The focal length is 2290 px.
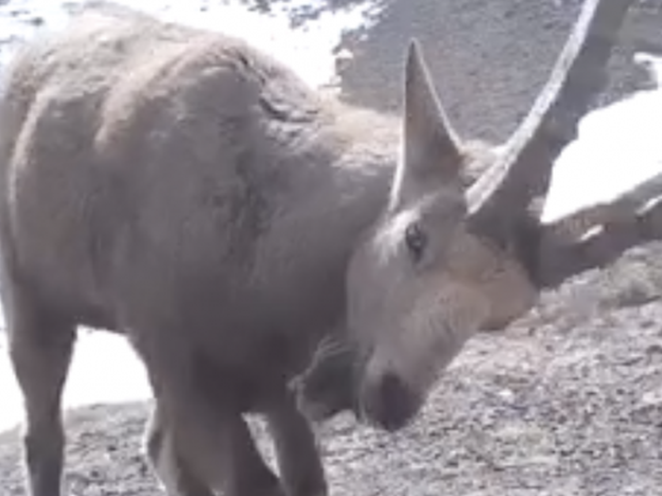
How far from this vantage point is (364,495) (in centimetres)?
1642

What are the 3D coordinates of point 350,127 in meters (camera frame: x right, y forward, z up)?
(0.08, 10.03, 0.53)

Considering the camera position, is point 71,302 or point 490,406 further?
point 490,406

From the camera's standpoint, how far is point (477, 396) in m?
21.2

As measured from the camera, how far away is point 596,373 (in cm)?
2200

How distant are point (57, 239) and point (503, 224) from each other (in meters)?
2.87

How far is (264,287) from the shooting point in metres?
9.64

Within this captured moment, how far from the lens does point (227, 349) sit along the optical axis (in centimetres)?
971

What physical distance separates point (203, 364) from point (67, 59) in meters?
2.28

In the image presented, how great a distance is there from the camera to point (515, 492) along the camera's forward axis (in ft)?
52.0

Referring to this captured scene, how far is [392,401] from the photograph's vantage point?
8602mm

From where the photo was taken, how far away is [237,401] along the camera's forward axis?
9871 mm

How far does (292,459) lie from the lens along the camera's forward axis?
10319 millimetres

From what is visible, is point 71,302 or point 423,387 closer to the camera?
point 423,387

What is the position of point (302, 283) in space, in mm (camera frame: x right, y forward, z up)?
(-119, 9586, -148)

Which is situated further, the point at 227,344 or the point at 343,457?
the point at 343,457

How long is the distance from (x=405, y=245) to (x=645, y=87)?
197ft

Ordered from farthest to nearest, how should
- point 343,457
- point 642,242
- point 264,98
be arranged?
point 343,457 > point 264,98 > point 642,242

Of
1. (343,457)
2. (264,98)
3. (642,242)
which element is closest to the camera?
(642,242)

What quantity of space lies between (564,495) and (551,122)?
725 cm

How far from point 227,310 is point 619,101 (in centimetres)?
5358

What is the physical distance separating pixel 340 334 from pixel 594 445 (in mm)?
8933

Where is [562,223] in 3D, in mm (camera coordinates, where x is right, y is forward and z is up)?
(887, 8801, 94)
